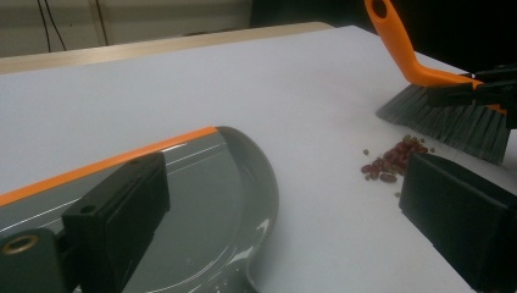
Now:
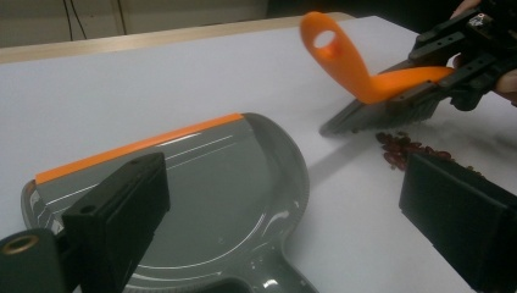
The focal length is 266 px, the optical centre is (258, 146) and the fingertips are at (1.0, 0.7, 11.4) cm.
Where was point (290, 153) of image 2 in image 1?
[263, 166]
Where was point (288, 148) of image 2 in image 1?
[261, 161]
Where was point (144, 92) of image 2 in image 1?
[119, 106]
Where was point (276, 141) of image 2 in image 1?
[250, 154]
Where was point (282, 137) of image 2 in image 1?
[254, 150]
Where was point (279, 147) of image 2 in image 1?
[254, 159]
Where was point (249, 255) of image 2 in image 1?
[214, 279]
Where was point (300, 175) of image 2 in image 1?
[271, 190]
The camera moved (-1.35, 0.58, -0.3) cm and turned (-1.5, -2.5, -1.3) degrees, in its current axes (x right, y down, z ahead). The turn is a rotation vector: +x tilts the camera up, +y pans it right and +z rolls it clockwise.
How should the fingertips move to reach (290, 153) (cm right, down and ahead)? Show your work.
In image 1: (263, 166)
Lens distortion: small
With the camera's turn undone = (263, 166) rotated by (1.5, 2.5, 1.3) degrees = (274, 159)
Disparity in x = 274 − 290 = -16 px
Pixels from centre = 274 − 258 = 16 px
Depth = (focal length × move right − pixels from centre × move ahead) / disparity = (266 × (-1.35) − 16 × (-0.3)) / (-16) = (-359.1 − (-4.8)) / (-16) = -354.3 / (-16) = 22.1 cm
Right of the camera = (x − centre x) × depth / focal length = (290 − 258) × 22.1 / 266 = 2.7 cm
Down from the camera = (y − centre y) × depth / focal length = (153 − 146) × 22.1 / 266 = 0.6 cm
From the fingertips = (right, down, depth) − fingertips = (2.7, 0.6, 22.1) − (1.0, 0.7, 11.4) = (1.7, -0.1, 10.7) cm
Is that point where the fingertips would close? no
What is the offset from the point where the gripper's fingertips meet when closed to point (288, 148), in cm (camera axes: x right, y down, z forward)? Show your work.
In image 1: (261, 161)
Lens distortion: small
With the camera's turn undone = (261, 161) rotated by (1.5, 2.5, 1.3) degrees = (272, 154)
Disparity in x = 272 − 288 = -16 px
Pixels from centre = 272 − 258 = 14 px
Depth = (focal length × move right − pixels from centre × move ahead) / disparity = (266 × (-1.35) − 14 × (-0.3)) / (-16) = (-359.1 − (-4.2)) / (-16) = -354.9 / (-16) = 22.2 cm
Right of the camera = (x − centre x) × depth / focal length = (288 − 258) × 22.2 / 266 = 2.5 cm
Down from the camera = (y − centre y) × depth / focal length = (148 − 146) × 22.2 / 266 = 0.2 cm
From the fingertips = (right, down, depth) − fingertips = (2.5, 0.2, 22.2) − (1.0, 0.7, 11.4) = (1.5, -0.5, 10.8) cm
Is that point where the fingertips would close? no
